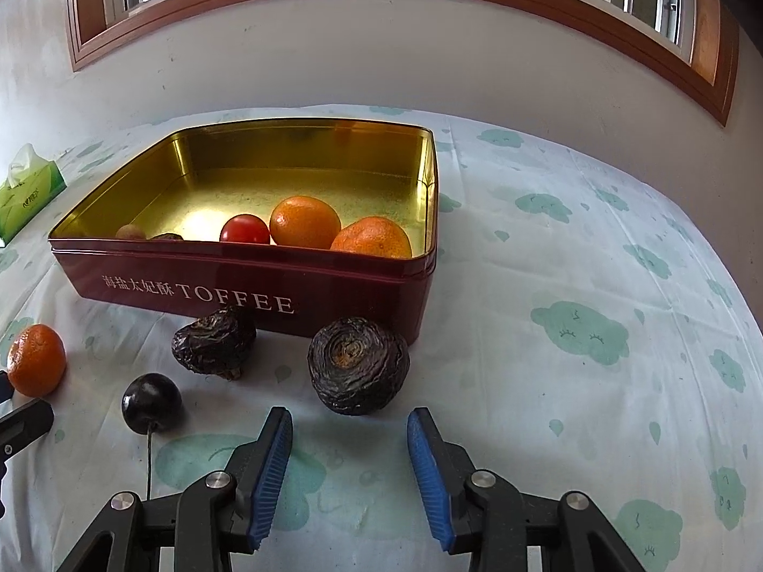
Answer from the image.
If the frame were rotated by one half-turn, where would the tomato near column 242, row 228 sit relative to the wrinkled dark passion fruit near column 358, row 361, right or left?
right
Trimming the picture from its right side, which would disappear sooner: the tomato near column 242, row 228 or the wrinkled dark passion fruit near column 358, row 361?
the wrinkled dark passion fruit
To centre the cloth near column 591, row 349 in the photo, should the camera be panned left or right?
right
